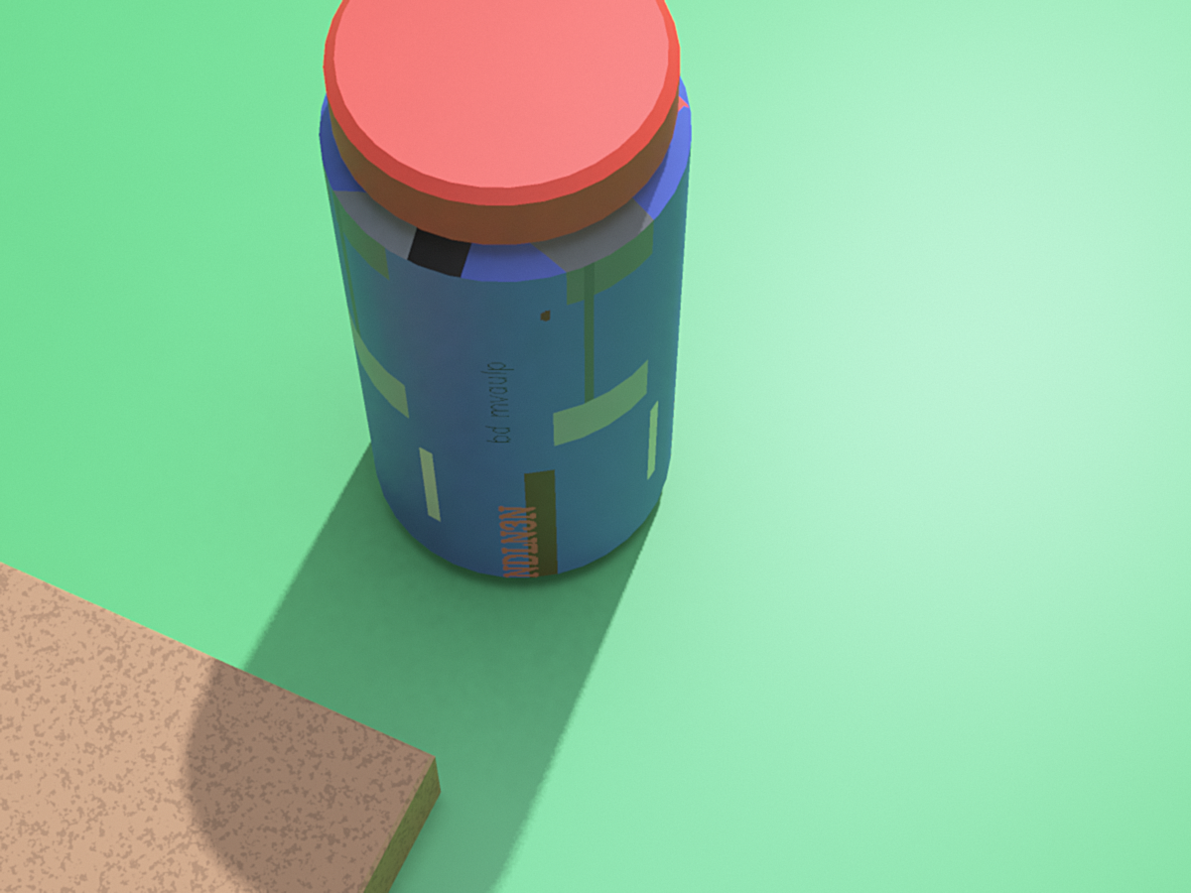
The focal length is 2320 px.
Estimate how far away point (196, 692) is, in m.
0.443
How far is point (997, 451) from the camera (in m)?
0.492
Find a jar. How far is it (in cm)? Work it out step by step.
Pixel: (511, 264)
Opposite edges: (344, 288), (681, 288)
Span in pixels = 681 − 344 = 337 px
Real span ≈ 5.9 cm
Depth = focal length × real span / span in pixels = 2320 × 5.9 / 337 = 40.6 cm
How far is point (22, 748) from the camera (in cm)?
43.8
